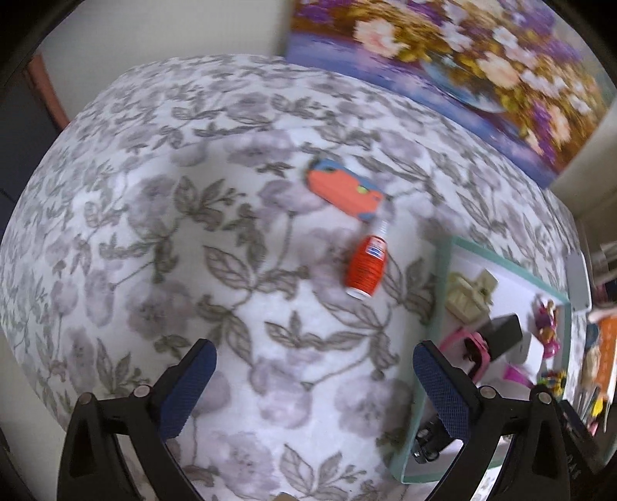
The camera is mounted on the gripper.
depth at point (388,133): 10 inches
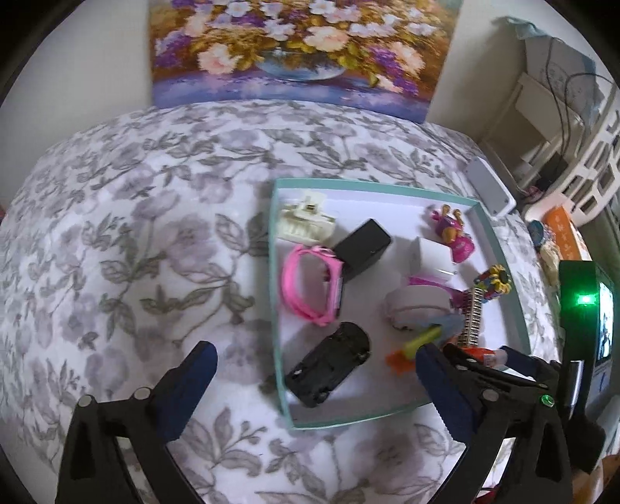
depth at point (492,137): 18 inches
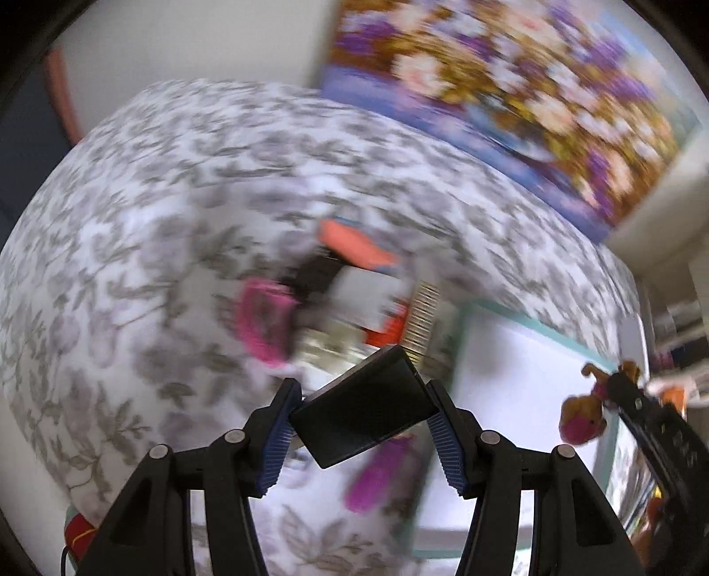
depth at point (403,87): 12 inches
